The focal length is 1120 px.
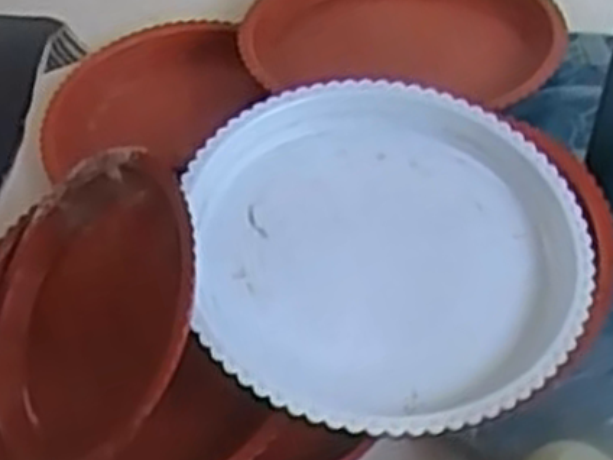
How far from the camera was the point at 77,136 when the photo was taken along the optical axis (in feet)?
3.48

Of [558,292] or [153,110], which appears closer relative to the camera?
[558,292]

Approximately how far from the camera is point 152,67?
41.60 inches

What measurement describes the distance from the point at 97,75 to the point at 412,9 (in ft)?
1.02

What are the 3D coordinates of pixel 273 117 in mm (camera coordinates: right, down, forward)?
(-25, -86, 854)

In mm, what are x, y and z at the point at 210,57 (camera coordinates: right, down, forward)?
(-92, -165, 1057)

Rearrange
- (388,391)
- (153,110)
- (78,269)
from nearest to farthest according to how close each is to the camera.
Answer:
(388,391) → (78,269) → (153,110)

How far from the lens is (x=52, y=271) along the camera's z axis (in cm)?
85.2

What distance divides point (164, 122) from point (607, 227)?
1.444 ft

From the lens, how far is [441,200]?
2.726ft

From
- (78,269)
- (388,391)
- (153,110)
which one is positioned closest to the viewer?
(388,391)

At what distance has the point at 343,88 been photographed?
0.87m

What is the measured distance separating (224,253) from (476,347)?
0.19 meters

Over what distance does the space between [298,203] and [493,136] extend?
0.15 meters

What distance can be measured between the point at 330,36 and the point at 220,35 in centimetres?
10.6

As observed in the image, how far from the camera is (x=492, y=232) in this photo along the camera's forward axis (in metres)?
0.81

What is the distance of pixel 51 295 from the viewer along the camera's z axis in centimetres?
84.4

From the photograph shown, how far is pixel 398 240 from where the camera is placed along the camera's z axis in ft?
2.69

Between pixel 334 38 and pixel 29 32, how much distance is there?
0.41 m

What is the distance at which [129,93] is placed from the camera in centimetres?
106.0

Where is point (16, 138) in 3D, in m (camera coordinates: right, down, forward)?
(-0.177, -0.056, 0.673)

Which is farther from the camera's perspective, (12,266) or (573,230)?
(12,266)
